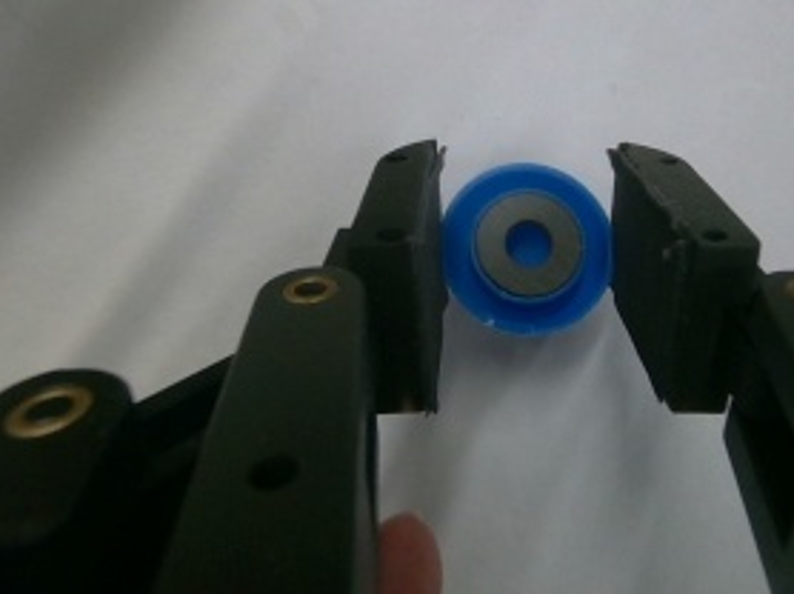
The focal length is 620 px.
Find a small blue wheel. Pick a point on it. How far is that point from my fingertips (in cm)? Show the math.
Where the fingertips would meet: at (518, 224), depth ≈ 10.8 cm
Small blue wheel: at (524, 298), depth ≈ 9.6 cm
Ahead = object depth - fingertip depth = 9.6 - 10.8 = -1.2 cm
Right of the fingertips ≈ 0.0 cm
Down from the fingertips ≈ 1.2 cm
Distance = sqrt(ahead^2 + right^2 + down^2) = sqrt((-1.2)^2 + 0.0^2 + 1.2^2) = 1.7 cm
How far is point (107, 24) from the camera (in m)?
0.133
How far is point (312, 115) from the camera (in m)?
0.130
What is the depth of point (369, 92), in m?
0.132
